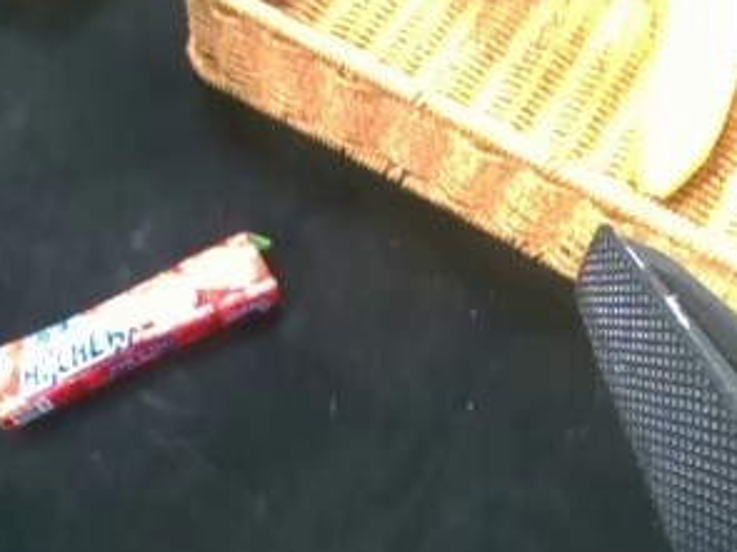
the candy stick located at x=126, y=330 distance to camera: 32 centimeters
the spot at x=728, y=385 distance to camera: 10 centimeters
the spot at x=660, y=231 distance to camera: 31 centimeters
the spot at x=483, y=490 distance to camera: 33 centimeters
the spot at x=308, y=403 distance to camera: 34 centimeters
